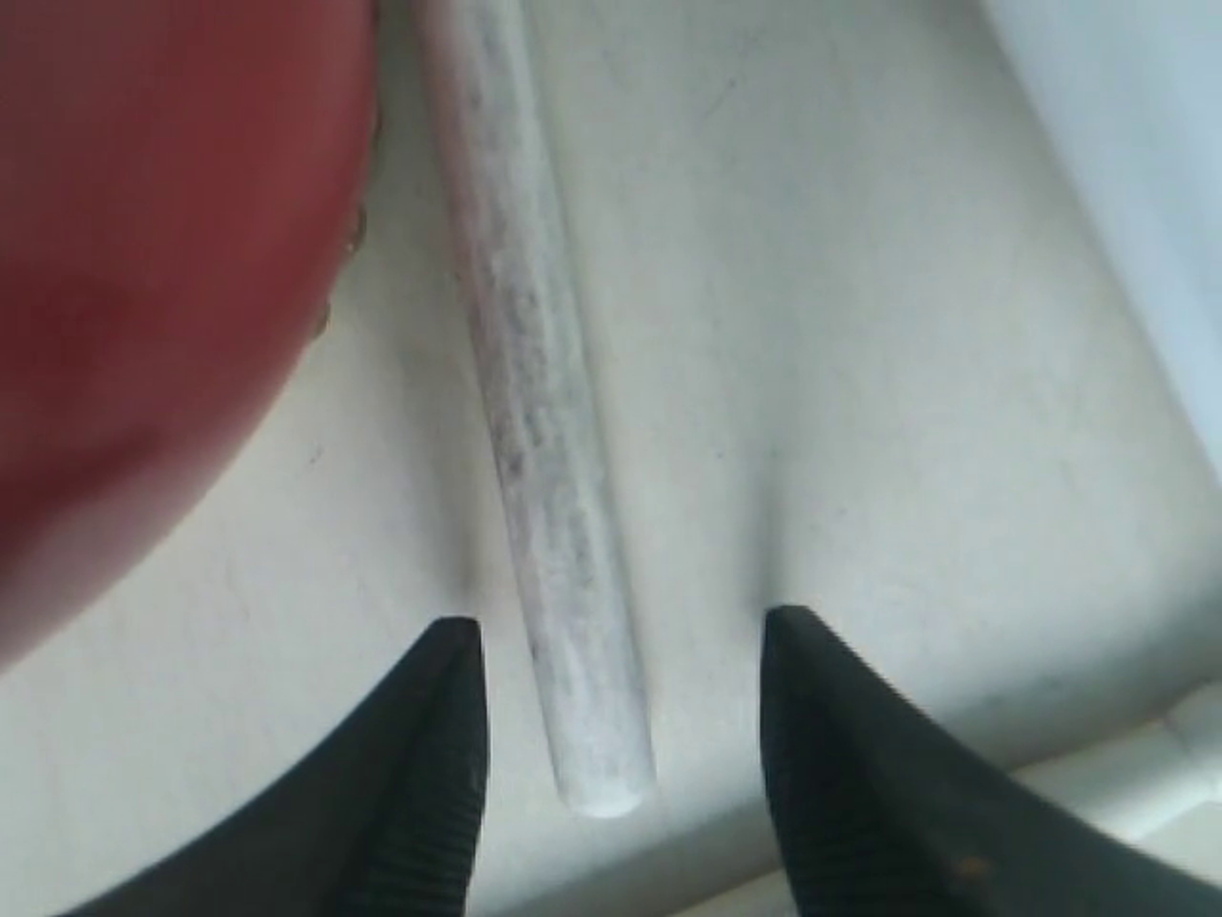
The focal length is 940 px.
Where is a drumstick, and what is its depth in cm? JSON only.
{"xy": [545, 480], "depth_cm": 12.3}
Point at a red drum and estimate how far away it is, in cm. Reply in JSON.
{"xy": [155, 251], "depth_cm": 6.7}
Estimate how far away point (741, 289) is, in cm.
12.4
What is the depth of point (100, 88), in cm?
5.8
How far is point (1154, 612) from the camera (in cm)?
12.7
